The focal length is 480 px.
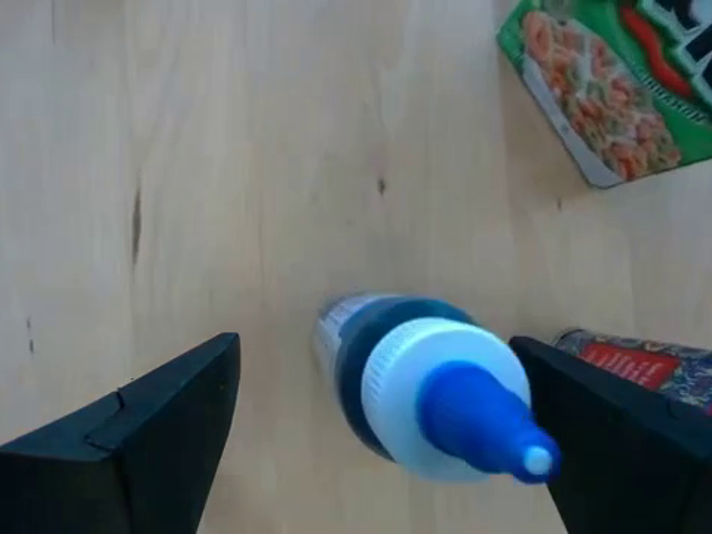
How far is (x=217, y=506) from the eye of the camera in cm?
16.4

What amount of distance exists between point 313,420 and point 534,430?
120 mm

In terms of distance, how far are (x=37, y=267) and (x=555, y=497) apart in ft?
0.544

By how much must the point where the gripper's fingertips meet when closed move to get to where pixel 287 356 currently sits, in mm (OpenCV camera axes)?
(-28, 12, 60)

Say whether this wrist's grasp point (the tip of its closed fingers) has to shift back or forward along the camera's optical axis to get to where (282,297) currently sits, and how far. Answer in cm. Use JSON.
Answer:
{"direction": "forward", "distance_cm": 6.1}

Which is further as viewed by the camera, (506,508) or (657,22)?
(506,508)

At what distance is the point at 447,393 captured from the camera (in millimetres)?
74

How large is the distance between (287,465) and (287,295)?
60mm

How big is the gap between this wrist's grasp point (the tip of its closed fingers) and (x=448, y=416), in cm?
4.0

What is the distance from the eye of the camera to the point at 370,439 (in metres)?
0.092

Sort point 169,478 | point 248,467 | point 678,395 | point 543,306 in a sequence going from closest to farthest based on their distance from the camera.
point 169,478, point 678,395, point 248,467, point 543,306

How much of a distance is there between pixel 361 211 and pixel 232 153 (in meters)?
0.051

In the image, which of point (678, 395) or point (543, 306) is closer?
point (678, 395)

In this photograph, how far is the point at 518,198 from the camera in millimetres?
187

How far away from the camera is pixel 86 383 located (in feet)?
0.519

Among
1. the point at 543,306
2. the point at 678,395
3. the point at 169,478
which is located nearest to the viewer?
the point at 169,478

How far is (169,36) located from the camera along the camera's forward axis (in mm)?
167

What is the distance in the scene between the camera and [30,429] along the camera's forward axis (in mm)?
154

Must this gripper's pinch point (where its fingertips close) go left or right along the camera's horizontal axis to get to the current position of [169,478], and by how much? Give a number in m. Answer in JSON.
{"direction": "left", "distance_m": 0.031}

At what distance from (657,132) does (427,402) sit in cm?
12.4

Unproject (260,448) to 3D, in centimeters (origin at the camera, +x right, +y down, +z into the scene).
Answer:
(-3.4, 6.4, 16.7)

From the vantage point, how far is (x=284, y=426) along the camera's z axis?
0.169m

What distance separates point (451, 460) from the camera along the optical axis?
3.05 inches

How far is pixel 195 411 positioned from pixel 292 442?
99 millimetres

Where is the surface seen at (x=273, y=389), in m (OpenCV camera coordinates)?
(-0.029, 0.043, 0.169)

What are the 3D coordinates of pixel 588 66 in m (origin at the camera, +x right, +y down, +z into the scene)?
(0.074, -0.064, 0.157)

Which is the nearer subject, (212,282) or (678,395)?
(678,395)
